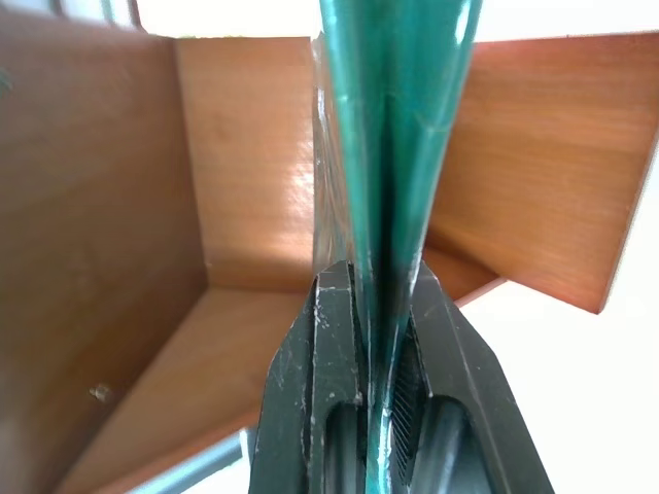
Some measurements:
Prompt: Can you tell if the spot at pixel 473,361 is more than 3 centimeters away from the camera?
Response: yes

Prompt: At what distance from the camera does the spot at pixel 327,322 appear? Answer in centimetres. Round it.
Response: 7 centimeters

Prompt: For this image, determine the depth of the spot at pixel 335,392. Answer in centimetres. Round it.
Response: 6 centimeters

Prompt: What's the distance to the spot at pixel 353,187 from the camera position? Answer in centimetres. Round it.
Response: 6 centimeters

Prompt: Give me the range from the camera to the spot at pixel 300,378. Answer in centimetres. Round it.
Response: 6 centimeters

